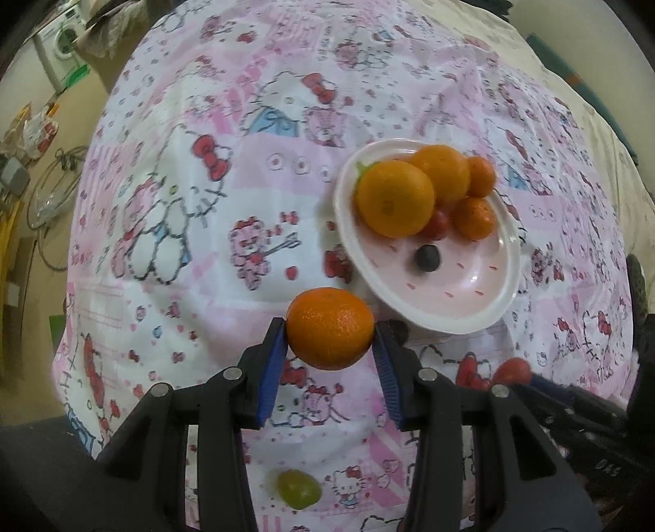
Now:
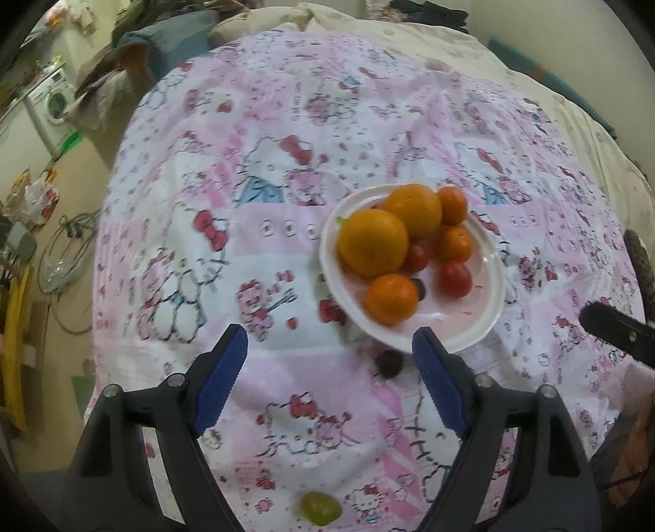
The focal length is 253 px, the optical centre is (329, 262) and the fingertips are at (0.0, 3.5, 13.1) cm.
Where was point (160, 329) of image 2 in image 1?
[136, 266]
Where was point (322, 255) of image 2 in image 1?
[336, 201]
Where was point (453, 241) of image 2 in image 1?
[476, 214]
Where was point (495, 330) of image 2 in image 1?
[503, 318]
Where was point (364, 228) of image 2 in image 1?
[390, 180]
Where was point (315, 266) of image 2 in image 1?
[326, 211]
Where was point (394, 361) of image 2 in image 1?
[398, 332]
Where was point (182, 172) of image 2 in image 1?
[189, 94]
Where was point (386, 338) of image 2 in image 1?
[396, 305]
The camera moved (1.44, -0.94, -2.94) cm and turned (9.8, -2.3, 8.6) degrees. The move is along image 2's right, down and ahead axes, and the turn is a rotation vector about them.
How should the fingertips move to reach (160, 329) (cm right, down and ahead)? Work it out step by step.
In image 1: (136, 266)
Lens distortion: too large to triangulate
Depth by eye ≈ 17.2 cm
Right of the camera ≈ -14.2 cm
Down from the camera ≈ 5.6 cm
Offset = (right, down, depth) - fingertips = (-14.2, 5.6, 17.2) - (0.0, 3.5, 13.1) = (-14.2, 2.1, 4.1) cm
Between the fingers? no
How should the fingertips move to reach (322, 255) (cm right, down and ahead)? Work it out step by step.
In image 1: (336, 201)
Lens distortion: small
Without the rotation = (336, 201) rotated by (-9.8, 2.3, -8.6) degrees = (340, 244)
Parallax in x = 340 - 322 = 18 px
Pixels from centre = 340 - 329 = 11 px
Depth = (focal length · move right - pixels from centre · move ahead) / parallax = (253 · 1.44 - 11 · (-2.94)) / 18 = (364.32 - (-32.34)) / 18 = 396.66 / 18 = 22.0 cm
Right of the camera = (x - centre x) · depth / focal length = (322 - 329) · 22.0 / 253 = -0.6 cm
Down from the camera = (y - centre y) · depth / focal length = (255 - 262) · 22.0 / 253 = -0.6 cm
Offset = (right, down, depth) - fingertips = (-0.6, -0.6, 22.0) - (0.0, 3.5, 13.1) = (-0.6, -4.1, 8.9) cm
Between the fingers? no
